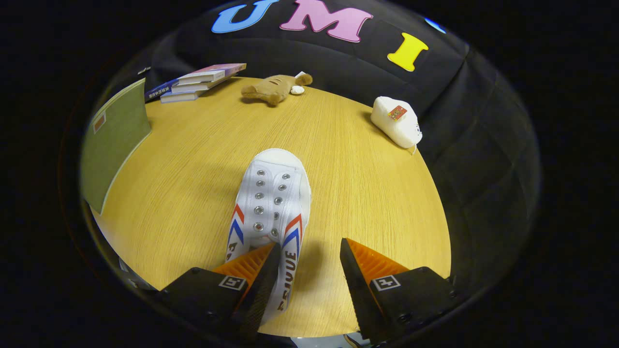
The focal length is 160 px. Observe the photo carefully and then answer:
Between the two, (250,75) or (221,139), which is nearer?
(221,139)

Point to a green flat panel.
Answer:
(113, 139)

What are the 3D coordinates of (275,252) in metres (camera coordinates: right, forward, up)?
(-0.033, 0.123, -0.072)

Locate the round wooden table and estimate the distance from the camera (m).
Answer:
(367, 203), 0.244 m

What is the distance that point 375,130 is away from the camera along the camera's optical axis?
0.436 meters

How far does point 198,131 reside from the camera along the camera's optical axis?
24.8 cm

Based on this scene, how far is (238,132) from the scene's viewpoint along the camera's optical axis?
0.274m

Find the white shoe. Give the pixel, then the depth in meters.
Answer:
(271, 203), 0.157 meters

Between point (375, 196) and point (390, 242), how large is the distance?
0.312ft

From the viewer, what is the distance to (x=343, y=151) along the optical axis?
0.316 m

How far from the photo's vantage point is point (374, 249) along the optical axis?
19.4 centimetres

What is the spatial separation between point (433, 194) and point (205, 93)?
2.551 ft

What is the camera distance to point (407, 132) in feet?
1.176

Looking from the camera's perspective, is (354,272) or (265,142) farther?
(265,142)

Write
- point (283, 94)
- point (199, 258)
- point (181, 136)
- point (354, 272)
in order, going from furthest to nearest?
point (283, 94) > point (181, 136) > point (199, 258) > point (354, 272)

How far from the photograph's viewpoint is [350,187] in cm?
25.5

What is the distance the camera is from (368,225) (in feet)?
0.710

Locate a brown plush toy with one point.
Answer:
(272, 89)

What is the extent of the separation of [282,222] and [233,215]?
0.052 metres

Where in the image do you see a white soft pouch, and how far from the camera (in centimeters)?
[396,122], 35.1 centimeters

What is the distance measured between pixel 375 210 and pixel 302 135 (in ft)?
0.718

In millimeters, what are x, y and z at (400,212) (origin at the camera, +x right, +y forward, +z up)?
(157, 251, -67)
